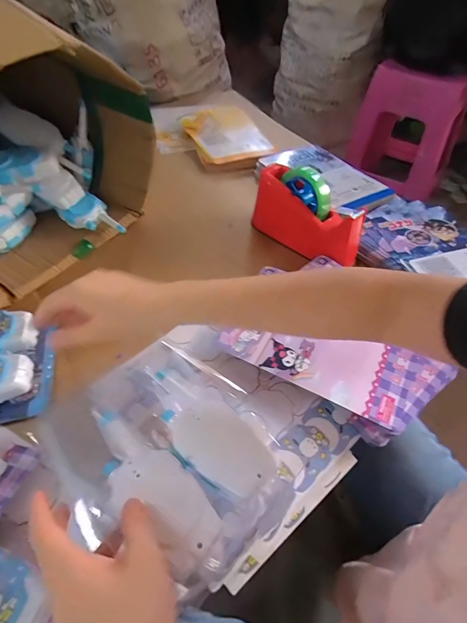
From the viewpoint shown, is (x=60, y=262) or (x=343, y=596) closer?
(x=343, y=596)

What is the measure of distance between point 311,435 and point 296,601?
41.9 cm

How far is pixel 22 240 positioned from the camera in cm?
62.2

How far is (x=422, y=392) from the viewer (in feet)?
1.374

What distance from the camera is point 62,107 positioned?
0.642m

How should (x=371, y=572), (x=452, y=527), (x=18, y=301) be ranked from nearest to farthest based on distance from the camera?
(x=452, y=527) → (x=371, y=572) → (x=18, y=301)

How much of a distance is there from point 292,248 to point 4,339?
0.444 m

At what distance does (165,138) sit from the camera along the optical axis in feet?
2.764

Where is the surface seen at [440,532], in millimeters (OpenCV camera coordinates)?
(139, 148, 219)

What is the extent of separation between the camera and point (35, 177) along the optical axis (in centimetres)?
58.7

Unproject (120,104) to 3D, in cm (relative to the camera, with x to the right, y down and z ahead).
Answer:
(-17.6, -32.3, 57.2)

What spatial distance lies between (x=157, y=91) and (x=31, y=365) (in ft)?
2.957

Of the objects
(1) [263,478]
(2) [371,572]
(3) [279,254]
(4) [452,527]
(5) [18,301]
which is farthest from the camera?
(3) [279,254]

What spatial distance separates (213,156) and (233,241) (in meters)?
0.233

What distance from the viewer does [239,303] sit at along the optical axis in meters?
0.319

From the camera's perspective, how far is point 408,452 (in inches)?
17.04

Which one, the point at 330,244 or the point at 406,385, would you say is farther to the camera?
the point at 330,244

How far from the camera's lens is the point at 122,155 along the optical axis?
64.3 cm

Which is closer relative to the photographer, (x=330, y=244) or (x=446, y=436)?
(x=330, y=244)

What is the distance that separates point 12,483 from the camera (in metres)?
0.355

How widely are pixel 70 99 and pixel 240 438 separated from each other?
24.57 inches

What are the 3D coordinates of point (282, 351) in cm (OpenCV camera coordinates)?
(6.5, 5.4, 44.5)

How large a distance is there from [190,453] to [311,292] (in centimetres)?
18.4
